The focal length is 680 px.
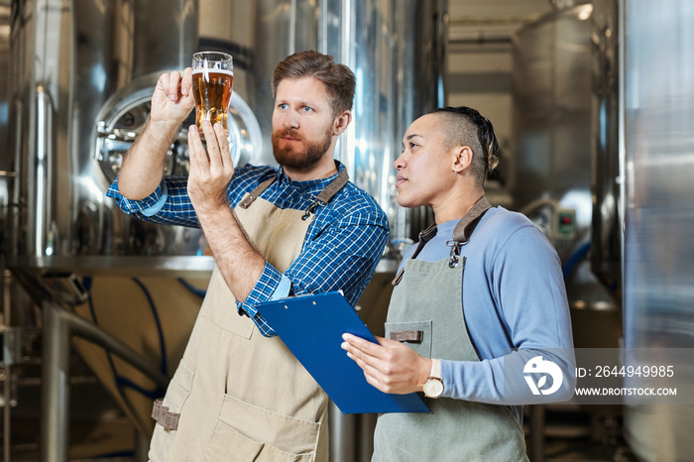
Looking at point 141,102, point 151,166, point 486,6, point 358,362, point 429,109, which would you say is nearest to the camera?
point 358,362

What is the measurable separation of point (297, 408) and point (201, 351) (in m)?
0.24

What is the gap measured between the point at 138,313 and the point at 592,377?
145 centimetres

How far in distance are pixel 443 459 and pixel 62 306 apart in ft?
5.27

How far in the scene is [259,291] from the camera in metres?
1.21

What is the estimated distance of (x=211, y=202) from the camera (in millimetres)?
1208

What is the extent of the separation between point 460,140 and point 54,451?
2082 millimetres

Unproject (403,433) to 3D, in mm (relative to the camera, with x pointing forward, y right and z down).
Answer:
(1153, 95, 344)

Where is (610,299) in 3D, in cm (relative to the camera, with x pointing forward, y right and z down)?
(368, 142, 37)

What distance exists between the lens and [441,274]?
1134 mm

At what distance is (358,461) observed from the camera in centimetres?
237

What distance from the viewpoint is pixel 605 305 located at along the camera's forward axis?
3.70 metres

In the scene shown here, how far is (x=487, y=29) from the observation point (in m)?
4.62

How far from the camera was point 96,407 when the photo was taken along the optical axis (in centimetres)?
365

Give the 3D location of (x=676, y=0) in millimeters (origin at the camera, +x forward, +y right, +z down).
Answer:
(1357, 657, -460)

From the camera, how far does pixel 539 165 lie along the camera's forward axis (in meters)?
3.87

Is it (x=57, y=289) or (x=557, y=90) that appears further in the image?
(x=557, y=90)

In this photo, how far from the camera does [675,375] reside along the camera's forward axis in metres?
1.35

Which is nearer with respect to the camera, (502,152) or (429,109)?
(429,109)

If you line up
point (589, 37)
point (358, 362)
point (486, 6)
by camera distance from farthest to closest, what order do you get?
point (486, 6)
point (589, 37)
point (358, 362)

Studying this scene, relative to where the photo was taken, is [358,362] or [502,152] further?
[502,152]

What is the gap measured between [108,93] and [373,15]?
0.88m

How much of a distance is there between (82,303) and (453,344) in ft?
5.03
